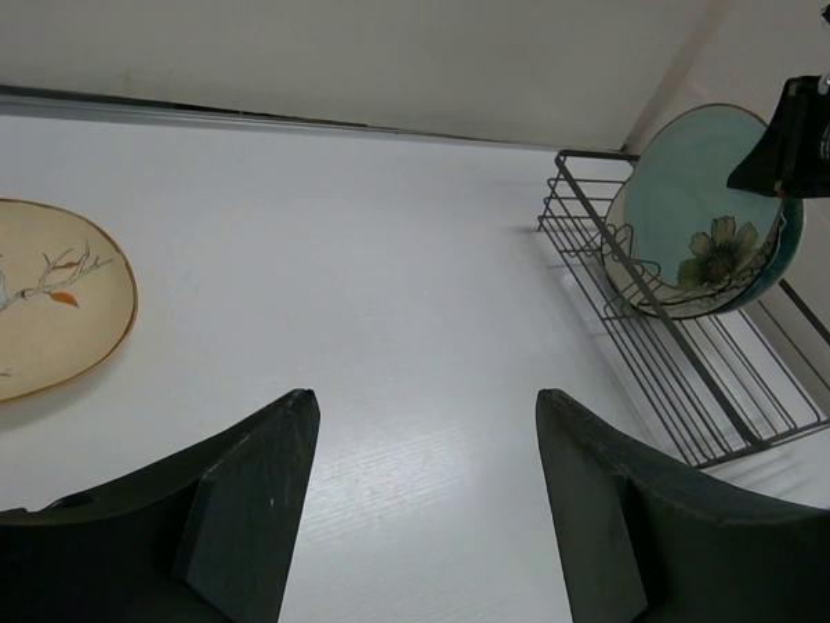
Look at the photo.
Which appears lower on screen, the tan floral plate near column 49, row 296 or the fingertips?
the fingertips
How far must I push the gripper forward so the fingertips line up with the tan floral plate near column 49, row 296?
21 centimetres
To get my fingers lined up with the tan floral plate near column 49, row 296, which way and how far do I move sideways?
30 centimetres to the left
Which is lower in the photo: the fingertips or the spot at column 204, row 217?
the fingertips
